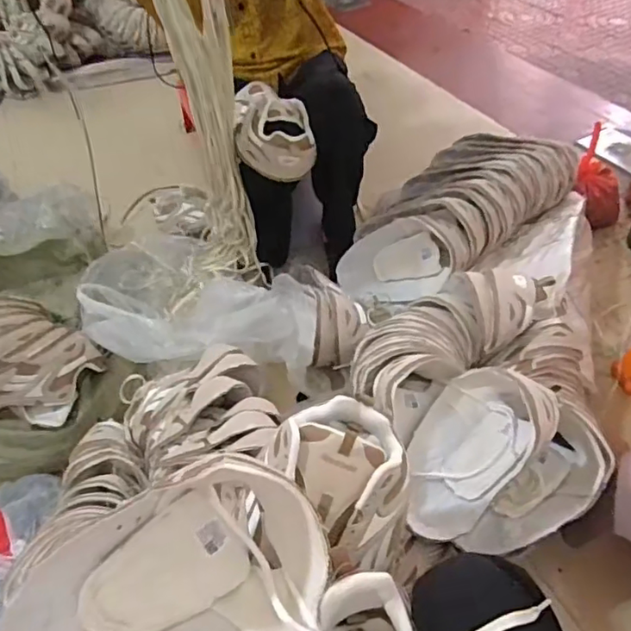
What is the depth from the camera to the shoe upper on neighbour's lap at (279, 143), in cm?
101.7
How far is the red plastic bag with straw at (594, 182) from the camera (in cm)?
130.0
